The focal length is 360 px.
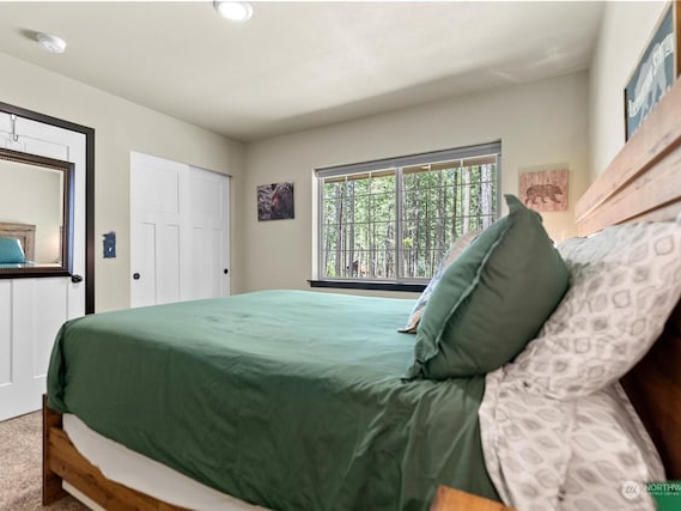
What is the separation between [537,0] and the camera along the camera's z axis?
210 cm

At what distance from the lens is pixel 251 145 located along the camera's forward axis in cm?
456

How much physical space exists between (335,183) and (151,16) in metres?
2.38

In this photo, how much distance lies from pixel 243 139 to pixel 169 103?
1.17m

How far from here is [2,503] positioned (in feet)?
5.16

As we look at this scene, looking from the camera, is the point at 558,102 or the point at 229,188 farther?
the point at 229,188

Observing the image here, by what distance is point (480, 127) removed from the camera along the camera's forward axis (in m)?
3.23

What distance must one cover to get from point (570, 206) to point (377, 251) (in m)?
1.77

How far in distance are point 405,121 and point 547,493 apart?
344 cm

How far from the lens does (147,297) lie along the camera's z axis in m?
3.49

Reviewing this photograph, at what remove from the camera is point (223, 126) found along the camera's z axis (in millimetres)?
3985

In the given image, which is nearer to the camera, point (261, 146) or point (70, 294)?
point (70, 294)

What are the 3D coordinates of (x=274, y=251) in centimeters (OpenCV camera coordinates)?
(-82, -4, 438)

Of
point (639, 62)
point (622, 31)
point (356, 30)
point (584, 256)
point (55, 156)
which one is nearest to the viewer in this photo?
point (584, 256)

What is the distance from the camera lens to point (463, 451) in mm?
709

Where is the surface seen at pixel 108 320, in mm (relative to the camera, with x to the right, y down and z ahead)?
(-1053, 293, 1580)

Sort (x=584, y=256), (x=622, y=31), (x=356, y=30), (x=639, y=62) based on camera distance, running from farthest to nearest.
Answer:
(x=356, y=30) > (x=622, y=31) > (x=639, y=62) > (x=584, y=256)

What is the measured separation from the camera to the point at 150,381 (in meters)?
1.22

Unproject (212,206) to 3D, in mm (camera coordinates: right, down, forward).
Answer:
(-1535, -585, 4212)

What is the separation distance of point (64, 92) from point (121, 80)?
46 centimetres

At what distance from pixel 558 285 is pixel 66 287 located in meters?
3.41

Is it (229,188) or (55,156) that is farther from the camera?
(229,188)

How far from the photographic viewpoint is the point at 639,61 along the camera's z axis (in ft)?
4.86
